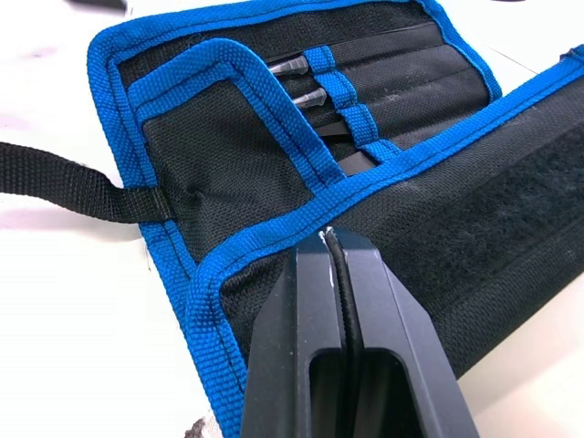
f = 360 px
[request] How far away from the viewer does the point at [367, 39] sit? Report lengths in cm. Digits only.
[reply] 16
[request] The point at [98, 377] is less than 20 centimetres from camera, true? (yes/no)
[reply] yes
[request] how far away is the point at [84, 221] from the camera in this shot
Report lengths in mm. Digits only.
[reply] 122
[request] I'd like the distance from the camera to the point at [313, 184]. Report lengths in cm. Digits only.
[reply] 12
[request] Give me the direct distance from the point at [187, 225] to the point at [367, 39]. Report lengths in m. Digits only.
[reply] 0.12
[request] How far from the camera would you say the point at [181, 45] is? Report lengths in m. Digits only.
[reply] 0.13
